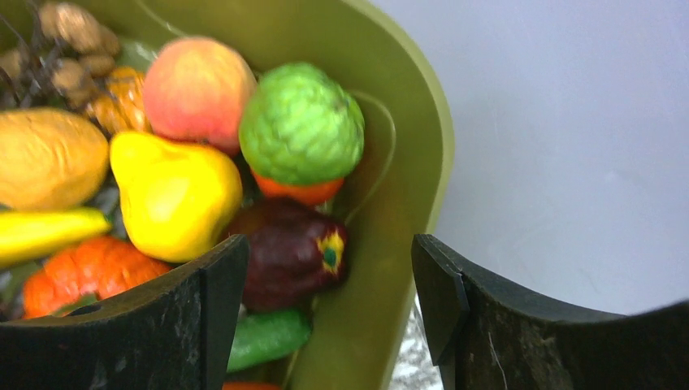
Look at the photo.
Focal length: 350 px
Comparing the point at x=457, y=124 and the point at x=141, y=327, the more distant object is the point at x=457, y=124.
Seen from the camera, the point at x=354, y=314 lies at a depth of 202 mm.
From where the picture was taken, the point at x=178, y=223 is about 199 mm away.
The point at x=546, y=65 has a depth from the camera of 194 mm.
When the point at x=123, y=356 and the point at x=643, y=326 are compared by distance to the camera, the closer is the point at x=643, y=326.
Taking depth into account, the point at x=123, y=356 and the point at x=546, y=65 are 225 mm apart.
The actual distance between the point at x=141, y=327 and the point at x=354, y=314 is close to 147 mm.
